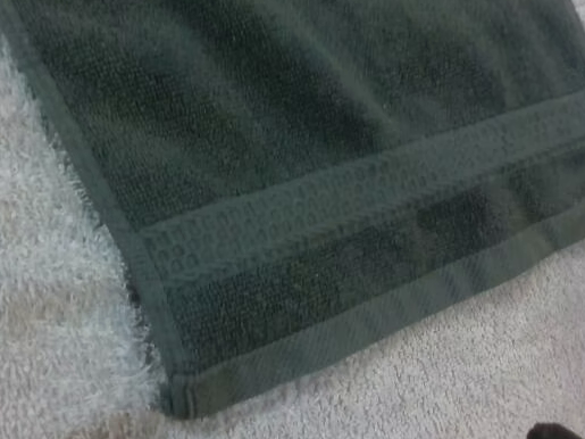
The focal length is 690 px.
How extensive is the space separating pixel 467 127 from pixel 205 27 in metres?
0.122

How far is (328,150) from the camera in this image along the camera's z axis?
26.5 cm

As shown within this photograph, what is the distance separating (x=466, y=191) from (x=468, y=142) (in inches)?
0.89

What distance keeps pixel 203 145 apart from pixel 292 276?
56 mm

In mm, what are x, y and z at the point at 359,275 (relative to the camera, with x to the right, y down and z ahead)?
(25, 21, 260)

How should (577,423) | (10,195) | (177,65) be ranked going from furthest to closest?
1. (577,423)
2. (177,65)
3. (10,195)

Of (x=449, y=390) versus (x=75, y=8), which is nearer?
(x=75, y=8)

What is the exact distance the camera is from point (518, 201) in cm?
30.8

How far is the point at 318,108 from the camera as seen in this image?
267 millimetres

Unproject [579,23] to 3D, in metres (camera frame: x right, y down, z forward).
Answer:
(0.144, -0.098, 0.355)

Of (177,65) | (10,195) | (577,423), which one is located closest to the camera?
(10,195)

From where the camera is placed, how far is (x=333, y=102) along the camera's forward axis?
0.890 feet

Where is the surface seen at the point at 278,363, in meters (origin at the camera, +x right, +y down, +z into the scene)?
(-0.005, 0.049, 0.235)

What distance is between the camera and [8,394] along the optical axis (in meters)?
0.195

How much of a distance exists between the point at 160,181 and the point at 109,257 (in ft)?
0.102

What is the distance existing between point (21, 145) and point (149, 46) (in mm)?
57

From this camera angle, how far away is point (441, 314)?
27.4 centimetres

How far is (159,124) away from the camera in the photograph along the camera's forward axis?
0.235m

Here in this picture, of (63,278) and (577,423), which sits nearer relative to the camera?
(63,278)

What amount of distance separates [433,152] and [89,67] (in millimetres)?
141

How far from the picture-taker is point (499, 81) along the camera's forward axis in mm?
318

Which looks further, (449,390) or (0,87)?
(449,390)

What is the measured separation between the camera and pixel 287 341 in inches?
9.40
